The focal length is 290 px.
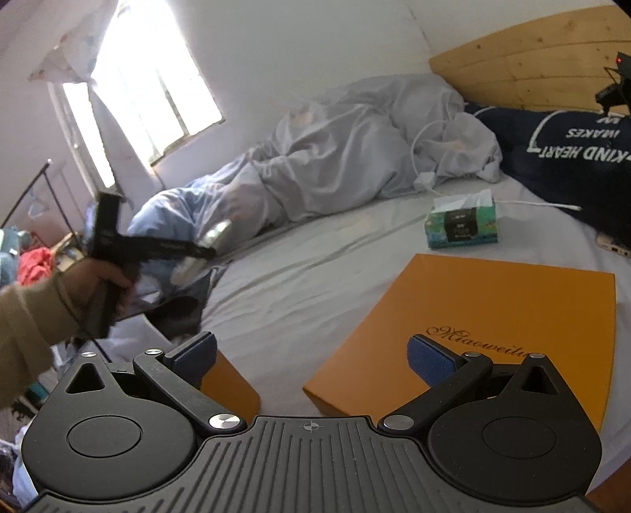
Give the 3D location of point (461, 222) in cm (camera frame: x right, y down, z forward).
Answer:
(22.2, -6.2, 40.2)

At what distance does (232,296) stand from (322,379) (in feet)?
1.295

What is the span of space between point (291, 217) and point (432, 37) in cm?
104.4

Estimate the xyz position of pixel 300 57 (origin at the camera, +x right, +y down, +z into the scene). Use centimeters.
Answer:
(-5.3, -89.2, 105.2)

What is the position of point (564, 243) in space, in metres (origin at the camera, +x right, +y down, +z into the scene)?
(0.346, -0.029, 0.299)

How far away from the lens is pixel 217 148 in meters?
1.209

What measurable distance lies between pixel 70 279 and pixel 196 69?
51.74 inches

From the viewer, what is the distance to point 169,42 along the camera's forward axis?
1018mm

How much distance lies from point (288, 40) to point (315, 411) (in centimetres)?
134.4

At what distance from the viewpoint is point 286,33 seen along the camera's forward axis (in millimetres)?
1000

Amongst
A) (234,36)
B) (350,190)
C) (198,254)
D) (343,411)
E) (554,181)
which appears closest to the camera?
(343,411)

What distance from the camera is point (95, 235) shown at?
239 millimetres

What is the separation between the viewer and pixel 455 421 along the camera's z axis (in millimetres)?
53

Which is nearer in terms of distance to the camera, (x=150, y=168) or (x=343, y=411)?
(x=343, y=411)

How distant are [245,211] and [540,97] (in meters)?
0.952

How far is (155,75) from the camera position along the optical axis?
1095mm

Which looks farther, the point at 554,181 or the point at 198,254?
the point at 554,181

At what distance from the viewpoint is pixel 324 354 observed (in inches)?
14.23

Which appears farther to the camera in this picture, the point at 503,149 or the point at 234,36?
the point at 234,36

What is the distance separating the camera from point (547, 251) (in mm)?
310

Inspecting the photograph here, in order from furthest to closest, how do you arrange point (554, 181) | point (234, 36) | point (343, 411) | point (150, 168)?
point (150, 168), point (234, 36), point (554, 181), point (343, 411)

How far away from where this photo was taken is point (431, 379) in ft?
0.338

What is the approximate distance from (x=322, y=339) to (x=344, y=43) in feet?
4.074
